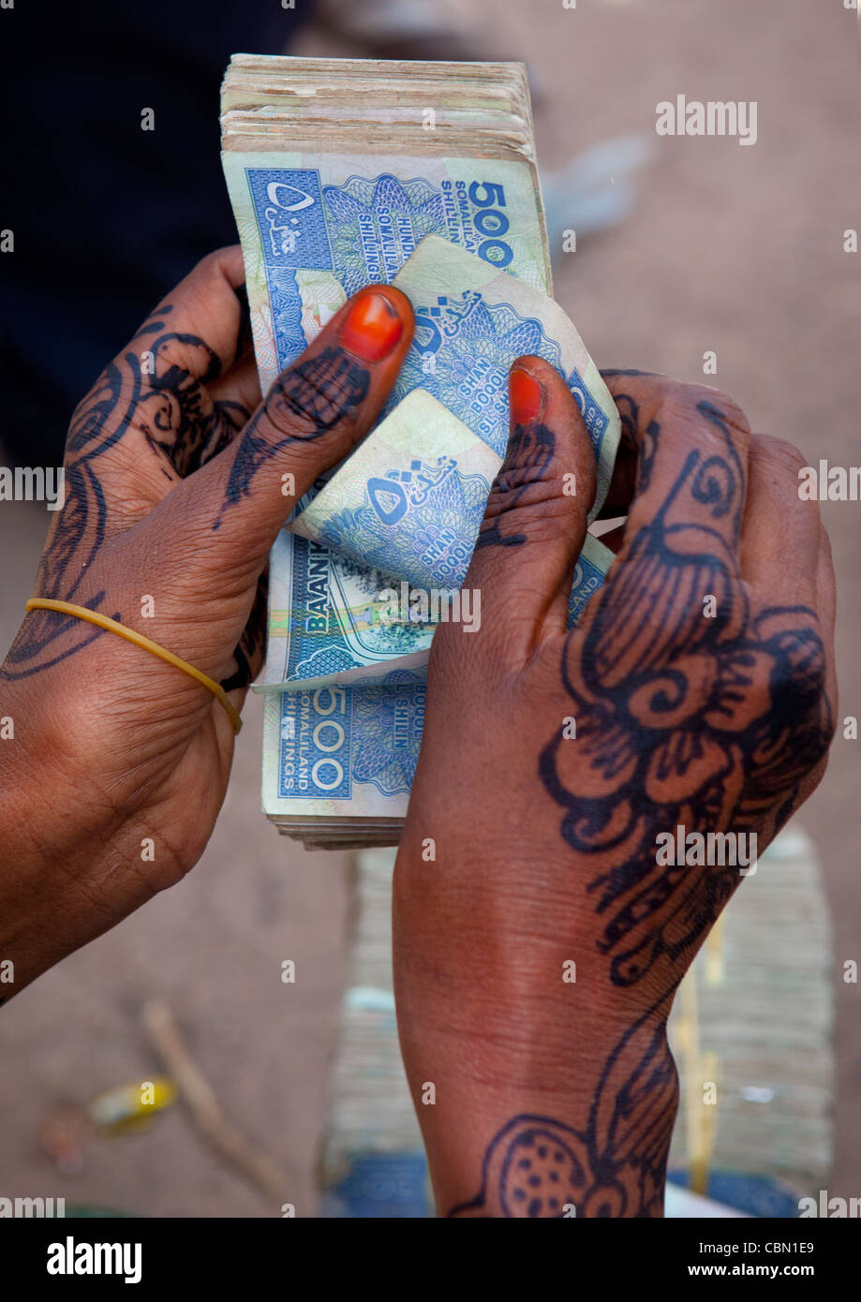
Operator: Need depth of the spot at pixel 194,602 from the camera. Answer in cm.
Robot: approx. 37.7 cm
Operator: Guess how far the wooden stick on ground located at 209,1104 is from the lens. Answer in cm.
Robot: approx. 68.6 cm
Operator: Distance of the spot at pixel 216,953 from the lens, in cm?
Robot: approx. 72.4 cm
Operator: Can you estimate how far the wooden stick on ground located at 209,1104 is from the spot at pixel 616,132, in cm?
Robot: approx. 58.6 cm
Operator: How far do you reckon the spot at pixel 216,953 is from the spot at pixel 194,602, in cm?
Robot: approx. 38.2 cm
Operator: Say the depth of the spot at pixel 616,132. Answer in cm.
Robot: approx. 89.5 cm
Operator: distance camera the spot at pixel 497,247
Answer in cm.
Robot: approx. 39.3 cm
